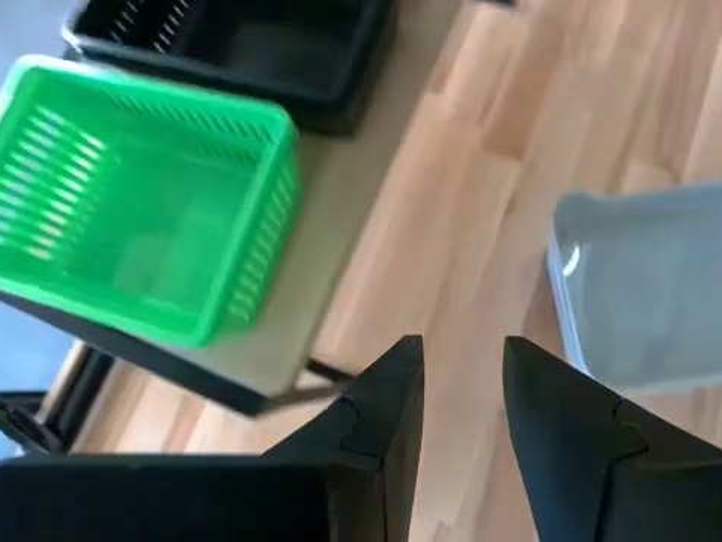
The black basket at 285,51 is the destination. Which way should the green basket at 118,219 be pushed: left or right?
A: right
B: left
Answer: A: right
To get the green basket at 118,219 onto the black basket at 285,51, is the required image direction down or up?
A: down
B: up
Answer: B: up
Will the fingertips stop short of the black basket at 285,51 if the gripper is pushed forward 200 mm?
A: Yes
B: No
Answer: A: Yes
